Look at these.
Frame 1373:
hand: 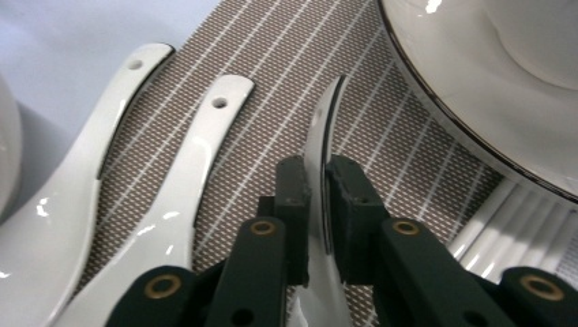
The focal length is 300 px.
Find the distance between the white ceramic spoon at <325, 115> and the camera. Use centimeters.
10.5 cm

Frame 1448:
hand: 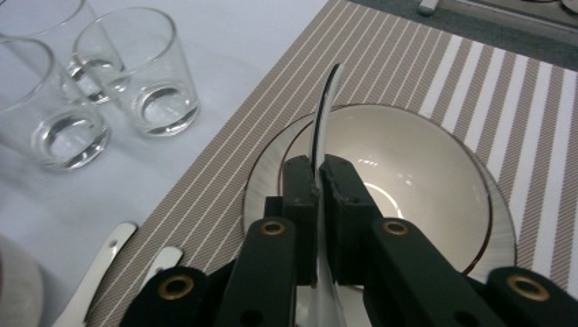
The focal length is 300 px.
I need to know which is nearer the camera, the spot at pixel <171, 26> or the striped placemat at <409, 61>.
the spot at pixel <171, 26>

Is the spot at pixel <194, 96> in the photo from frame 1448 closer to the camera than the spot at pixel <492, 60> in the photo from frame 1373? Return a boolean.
false

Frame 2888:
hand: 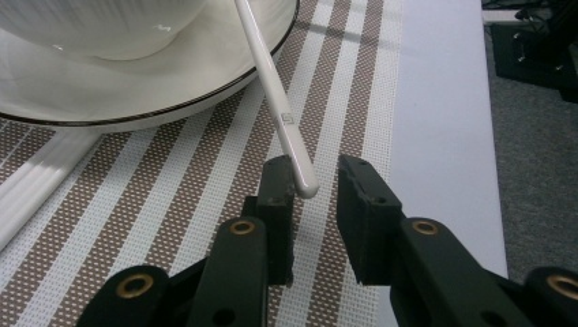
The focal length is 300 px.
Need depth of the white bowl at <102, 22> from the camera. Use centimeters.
10.8 cm

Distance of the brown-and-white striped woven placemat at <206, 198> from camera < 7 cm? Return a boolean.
false

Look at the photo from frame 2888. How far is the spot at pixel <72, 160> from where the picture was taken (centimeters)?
13.2 cm

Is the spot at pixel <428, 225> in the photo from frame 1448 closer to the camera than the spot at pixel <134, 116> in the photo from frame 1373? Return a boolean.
false

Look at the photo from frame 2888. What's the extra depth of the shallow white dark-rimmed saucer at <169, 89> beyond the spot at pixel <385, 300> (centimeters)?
3.3 cm

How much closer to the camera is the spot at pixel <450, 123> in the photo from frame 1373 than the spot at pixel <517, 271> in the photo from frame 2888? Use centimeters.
67.4 cm

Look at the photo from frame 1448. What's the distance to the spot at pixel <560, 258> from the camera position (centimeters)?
21.1 cm

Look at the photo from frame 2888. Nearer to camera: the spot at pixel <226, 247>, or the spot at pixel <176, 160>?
the spot at pixel <226, 247>

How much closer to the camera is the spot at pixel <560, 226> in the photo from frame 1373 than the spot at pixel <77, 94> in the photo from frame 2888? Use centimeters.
4.5 cm

